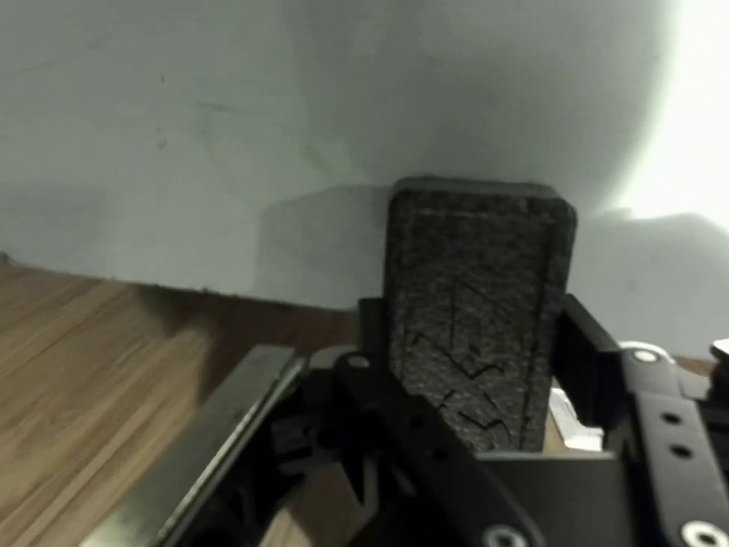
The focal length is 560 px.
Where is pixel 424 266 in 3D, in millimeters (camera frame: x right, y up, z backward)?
(17, 2, -162)

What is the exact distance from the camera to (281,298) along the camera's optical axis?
0.717ft

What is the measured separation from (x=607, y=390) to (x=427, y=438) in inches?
2.33

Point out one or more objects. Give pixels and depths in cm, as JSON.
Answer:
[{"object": "duster", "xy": [476, 314], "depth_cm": 16.1}]

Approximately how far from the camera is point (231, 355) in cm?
84.4

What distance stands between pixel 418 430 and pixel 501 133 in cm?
12.8

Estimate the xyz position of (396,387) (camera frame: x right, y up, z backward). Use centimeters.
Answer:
(0.6, -2.2, -11.0)

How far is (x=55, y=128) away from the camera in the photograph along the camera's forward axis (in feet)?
0.700

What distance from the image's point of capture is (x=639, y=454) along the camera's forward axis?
0.088m

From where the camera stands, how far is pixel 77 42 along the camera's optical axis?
0.203 metres

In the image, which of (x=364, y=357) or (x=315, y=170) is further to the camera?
(x=315, y=170)

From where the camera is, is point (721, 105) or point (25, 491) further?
point (25, 491)

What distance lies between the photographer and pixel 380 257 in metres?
0.207

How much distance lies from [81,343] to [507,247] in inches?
31.92

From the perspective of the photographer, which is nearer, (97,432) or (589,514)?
(589,514)

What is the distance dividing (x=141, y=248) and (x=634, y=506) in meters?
0.193

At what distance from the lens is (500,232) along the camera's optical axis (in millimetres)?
160

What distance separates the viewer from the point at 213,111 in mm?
203
